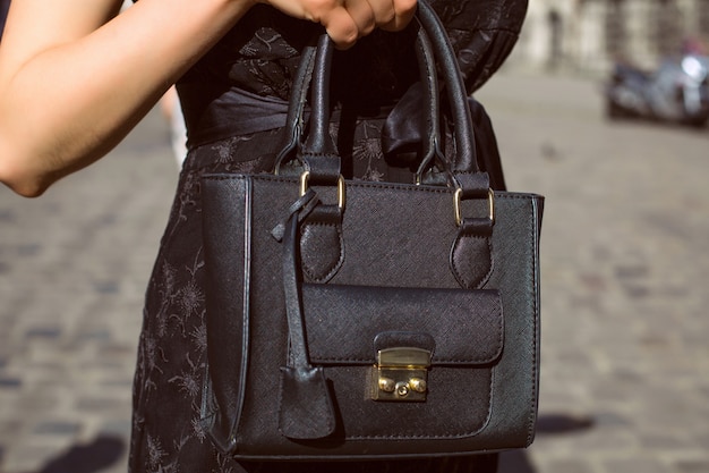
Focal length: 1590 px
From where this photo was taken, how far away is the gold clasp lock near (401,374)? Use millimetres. Approximately 1151 mm.
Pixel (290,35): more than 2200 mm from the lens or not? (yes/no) No.
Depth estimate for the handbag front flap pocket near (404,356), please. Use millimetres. Approximately 1145 mm.
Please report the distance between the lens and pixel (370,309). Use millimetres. Approximately 1140 mm.
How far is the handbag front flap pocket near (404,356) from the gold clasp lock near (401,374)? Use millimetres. Approximately 15 mm.
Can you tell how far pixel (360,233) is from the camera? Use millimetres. Approximately 1144 mm.
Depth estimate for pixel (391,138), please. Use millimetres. Approximately 1221 mm.
